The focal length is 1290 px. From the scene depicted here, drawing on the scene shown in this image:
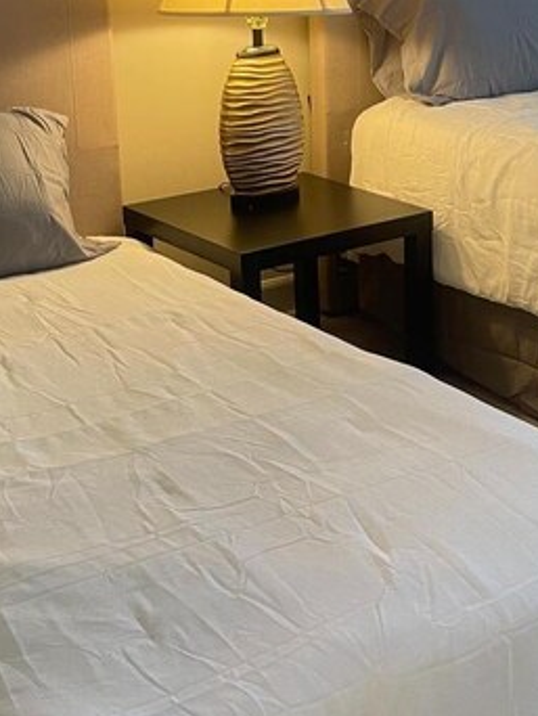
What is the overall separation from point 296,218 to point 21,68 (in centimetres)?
72

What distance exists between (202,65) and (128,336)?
121cm

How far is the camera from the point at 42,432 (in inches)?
77.8

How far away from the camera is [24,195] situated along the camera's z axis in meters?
2.65

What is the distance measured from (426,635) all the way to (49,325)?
1110mm

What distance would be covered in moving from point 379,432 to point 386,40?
1.78m

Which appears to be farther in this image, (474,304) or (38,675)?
(474,304)

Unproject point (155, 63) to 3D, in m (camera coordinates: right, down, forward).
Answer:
(-0.29, -0.75, 3.23)

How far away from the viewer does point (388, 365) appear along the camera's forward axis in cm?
216

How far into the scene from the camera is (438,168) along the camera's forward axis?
10.3 feet

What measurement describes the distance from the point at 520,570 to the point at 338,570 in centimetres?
23

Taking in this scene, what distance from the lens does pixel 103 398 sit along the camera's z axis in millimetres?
2081

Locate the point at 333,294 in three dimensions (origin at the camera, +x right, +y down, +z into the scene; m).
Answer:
(0.18, -0.18, 3.63)

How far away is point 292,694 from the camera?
57.1 inches

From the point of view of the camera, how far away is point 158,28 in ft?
10.5

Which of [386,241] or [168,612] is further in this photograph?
[386,241]

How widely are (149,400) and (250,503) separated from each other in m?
0.39

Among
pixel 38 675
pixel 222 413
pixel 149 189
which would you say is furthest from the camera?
pixel 149 189

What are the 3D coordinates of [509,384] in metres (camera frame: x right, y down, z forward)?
(0.59, 0.06, 3.14)

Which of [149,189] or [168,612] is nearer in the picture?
[168,612]

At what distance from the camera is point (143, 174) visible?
3316 millimetres

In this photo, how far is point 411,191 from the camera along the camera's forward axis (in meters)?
3.23

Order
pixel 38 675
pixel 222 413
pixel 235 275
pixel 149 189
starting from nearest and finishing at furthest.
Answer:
pixel 38 675 → pixel 222 413 → pixel 235 275 → pixel 149 189
